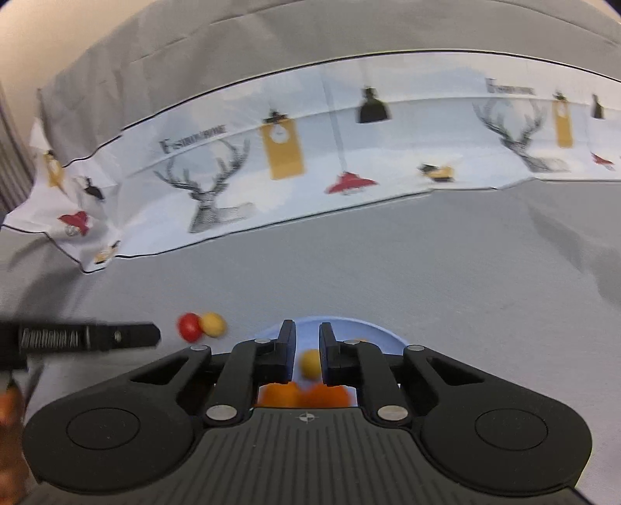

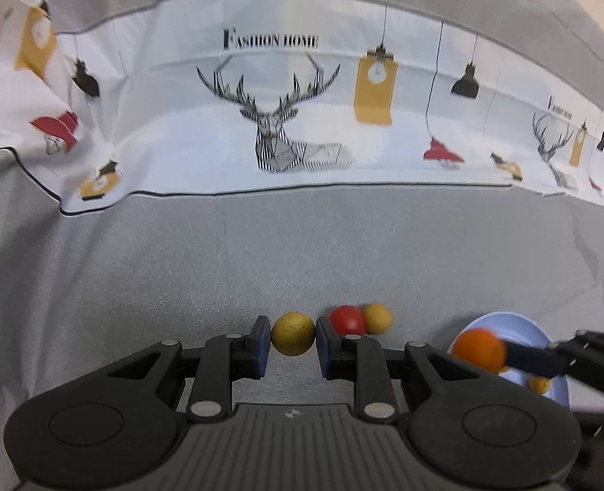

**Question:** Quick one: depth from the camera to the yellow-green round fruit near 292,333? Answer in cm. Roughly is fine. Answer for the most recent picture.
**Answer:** 14

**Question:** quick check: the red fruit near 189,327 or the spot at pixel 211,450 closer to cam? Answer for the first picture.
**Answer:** spot at pixel 211,450

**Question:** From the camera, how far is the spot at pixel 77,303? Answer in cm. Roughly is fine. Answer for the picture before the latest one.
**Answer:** 38

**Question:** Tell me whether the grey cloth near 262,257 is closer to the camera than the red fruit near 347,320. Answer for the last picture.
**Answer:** no

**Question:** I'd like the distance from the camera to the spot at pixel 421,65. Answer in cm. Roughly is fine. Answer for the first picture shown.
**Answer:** 39

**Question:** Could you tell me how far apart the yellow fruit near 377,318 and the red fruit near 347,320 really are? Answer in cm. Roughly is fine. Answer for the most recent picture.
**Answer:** 3

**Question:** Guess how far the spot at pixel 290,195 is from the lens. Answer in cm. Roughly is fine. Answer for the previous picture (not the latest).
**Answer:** 46

